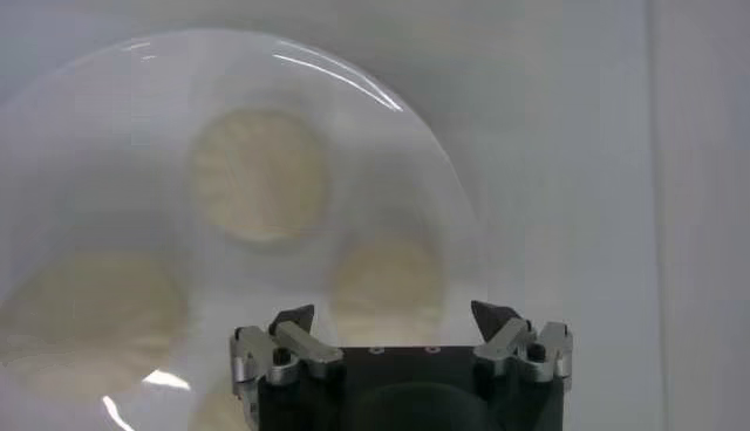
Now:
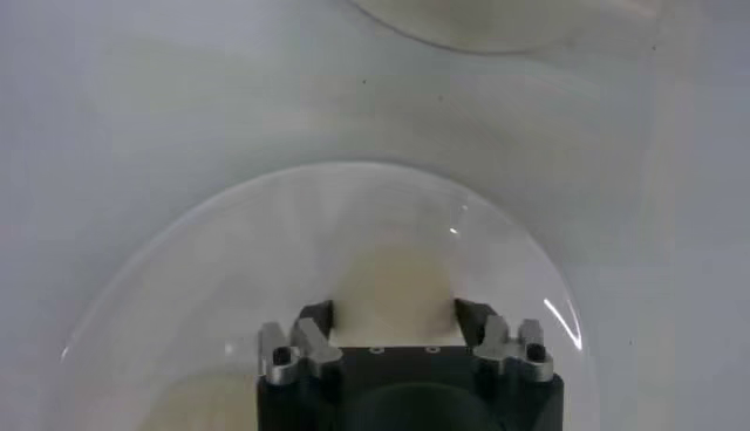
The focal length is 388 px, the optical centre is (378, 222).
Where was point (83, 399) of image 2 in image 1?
out of view
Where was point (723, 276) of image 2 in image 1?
[599, 135]
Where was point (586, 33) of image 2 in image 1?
out of view
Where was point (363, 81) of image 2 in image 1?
out of view
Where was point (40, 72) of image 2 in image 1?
out of view
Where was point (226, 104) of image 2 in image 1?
out of view
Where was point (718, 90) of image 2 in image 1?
out of view
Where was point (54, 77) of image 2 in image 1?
out of view
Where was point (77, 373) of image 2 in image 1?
out of view
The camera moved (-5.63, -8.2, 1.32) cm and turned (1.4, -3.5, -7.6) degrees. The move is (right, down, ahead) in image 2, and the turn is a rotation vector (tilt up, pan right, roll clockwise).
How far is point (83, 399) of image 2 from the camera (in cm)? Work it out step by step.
Match in image 1: out of view, so can't triangulate
Depth by eye ≈ 19.2 cm
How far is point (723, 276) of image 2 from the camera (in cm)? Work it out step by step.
Match in image 1: (599, 135)
Lens distortion: small
With the camera's turn undone = (599, 135) rotated by (-1.4, 3.5, 7.6) degrees = (640, 174)
Parallax in y = 174 − 276 = -102 px
Pixels from centre = 174 − 222 = -48 px
Depth = (focal length × move down − pixels from centre × move ahead) / parallax = (388 × (-8.2) − (-48) × 1.32) / (-102) = (-3181.6 − (-63.36)) / (-102) = -3118.24 / (-102) = 30.6 cm
